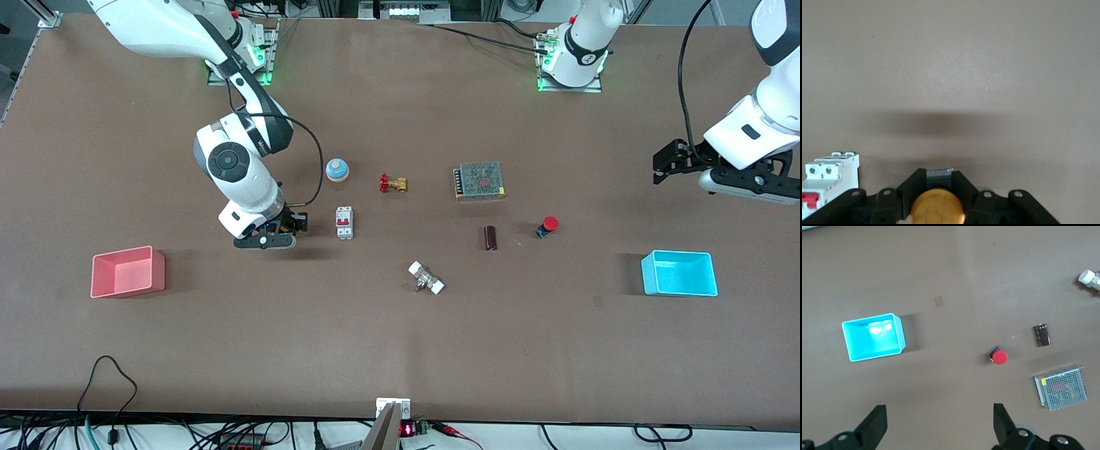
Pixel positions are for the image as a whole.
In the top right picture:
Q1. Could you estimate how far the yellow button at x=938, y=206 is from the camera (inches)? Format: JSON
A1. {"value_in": 4.9}

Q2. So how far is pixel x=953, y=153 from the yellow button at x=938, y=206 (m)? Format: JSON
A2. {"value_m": 0.106}

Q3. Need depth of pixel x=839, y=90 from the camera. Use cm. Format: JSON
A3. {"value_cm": 22.5}

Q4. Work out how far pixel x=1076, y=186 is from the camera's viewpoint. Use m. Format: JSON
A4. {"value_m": 0.232}

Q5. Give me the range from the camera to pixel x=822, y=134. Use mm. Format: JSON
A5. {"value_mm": 229}

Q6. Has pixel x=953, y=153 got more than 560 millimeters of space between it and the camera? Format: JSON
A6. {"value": false}

